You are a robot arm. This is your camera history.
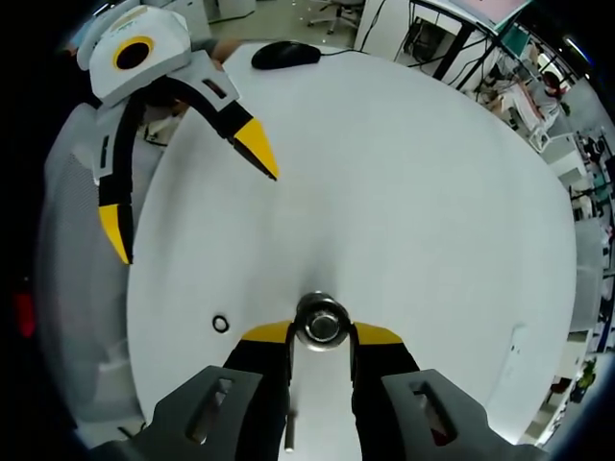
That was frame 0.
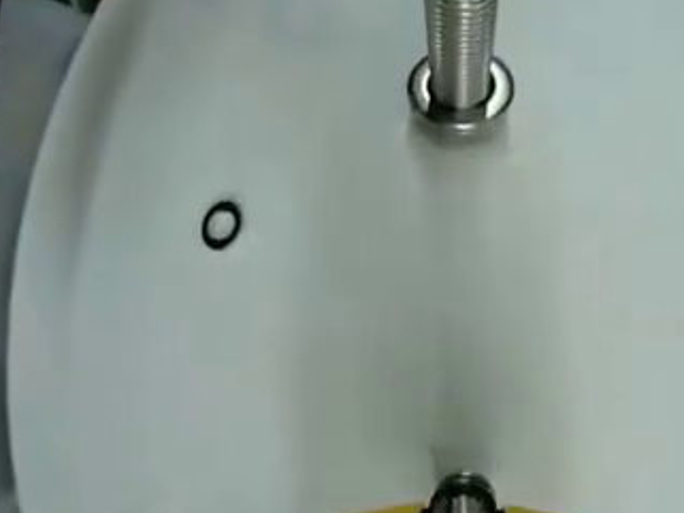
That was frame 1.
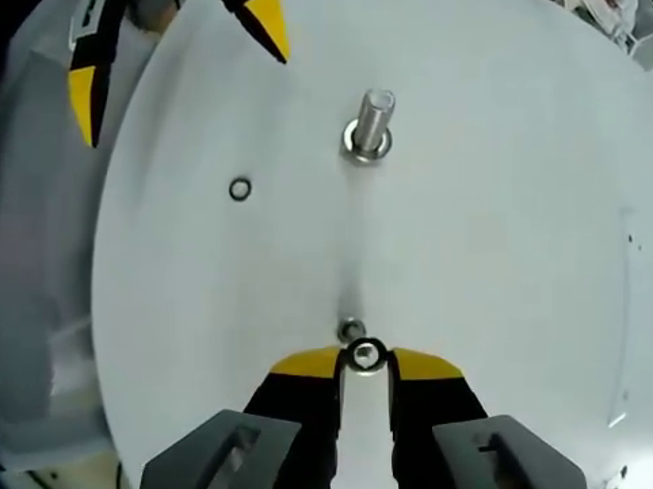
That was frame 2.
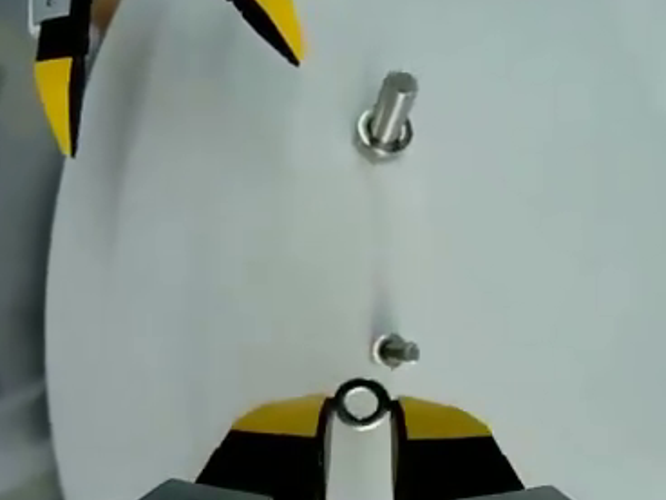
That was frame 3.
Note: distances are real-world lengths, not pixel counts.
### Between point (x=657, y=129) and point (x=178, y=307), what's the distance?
around 46.6 centimetres

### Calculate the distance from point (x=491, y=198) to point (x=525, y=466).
around 18.4 centimetres

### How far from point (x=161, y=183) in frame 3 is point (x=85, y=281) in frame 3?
around 8.3 centimetres

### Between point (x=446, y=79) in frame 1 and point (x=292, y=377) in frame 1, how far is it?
around 10.7 centimetres

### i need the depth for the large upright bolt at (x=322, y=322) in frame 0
around 12.4 centimetres

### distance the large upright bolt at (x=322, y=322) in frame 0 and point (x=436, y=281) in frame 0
around 14.5 centimetres

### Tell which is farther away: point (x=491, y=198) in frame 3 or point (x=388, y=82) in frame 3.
point (x=491, y=198) in frame 3

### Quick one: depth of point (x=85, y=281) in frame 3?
around 21.2 centimetres

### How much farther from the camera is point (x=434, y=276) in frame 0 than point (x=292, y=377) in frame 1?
4.5 centimetres

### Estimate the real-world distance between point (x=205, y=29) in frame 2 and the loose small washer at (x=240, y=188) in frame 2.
around 20.2 centimetres

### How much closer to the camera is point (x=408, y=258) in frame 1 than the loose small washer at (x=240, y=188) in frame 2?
5.5 centimetres

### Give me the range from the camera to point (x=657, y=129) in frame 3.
around 28.2 centimetres

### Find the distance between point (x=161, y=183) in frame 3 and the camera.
around 23.1 centimetres

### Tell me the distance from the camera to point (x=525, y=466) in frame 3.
around 20.0 centimetres

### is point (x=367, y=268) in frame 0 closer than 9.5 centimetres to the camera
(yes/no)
no

